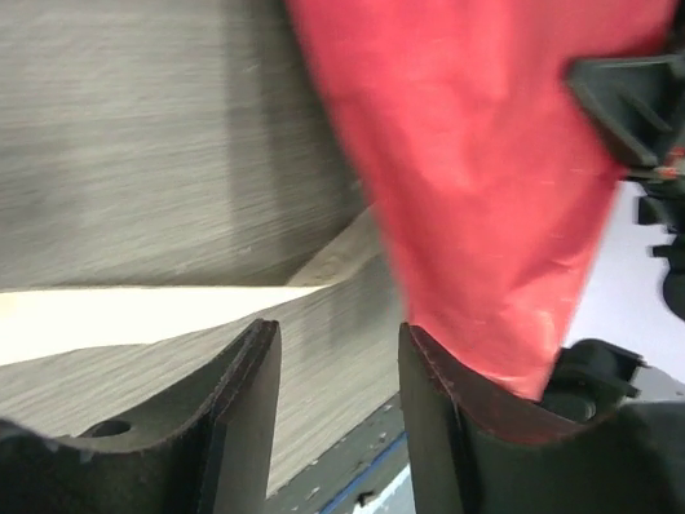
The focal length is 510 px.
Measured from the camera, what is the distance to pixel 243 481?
91 mm

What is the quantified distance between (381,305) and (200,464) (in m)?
0.29

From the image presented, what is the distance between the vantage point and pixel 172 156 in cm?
18.4

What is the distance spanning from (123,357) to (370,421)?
9.61 inches

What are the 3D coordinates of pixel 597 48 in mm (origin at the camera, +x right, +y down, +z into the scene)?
(140, -115, 277)

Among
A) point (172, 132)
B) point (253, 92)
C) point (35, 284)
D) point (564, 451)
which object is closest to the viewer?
point (564, 451)

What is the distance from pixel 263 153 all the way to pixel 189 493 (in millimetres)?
175

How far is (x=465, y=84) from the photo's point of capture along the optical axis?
0.23 m

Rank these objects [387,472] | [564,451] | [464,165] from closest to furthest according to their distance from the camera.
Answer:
[564,451]
[464,165]
[387,472]

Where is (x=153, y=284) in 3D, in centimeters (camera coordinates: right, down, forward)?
(-7.3, 1.1, 19.5)

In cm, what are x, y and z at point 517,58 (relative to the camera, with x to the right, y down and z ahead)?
(8.5, -9.6, 24.5)

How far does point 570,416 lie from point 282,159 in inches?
15.51

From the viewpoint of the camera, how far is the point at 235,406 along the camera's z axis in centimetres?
8.6

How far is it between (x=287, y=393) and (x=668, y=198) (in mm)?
297

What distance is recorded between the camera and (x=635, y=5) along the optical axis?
0.28m

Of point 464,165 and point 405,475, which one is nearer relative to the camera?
point 464,165

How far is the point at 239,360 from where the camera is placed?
4.25 inches

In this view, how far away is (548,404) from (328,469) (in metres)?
0.24

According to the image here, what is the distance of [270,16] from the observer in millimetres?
199

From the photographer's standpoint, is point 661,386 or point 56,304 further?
point 661,386

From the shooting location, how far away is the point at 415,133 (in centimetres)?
21.8

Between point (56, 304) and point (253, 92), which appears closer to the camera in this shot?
point (56, 304)

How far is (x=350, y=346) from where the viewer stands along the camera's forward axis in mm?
333
